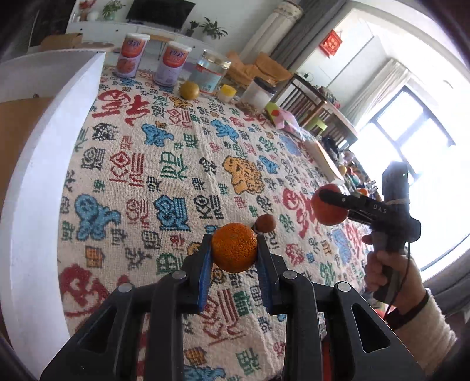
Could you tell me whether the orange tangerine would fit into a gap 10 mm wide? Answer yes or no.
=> No
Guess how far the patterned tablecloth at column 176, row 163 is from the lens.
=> 277 mm
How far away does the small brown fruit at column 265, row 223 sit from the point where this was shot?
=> 272 mm
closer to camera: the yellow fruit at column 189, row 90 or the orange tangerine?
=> The orange tangerine
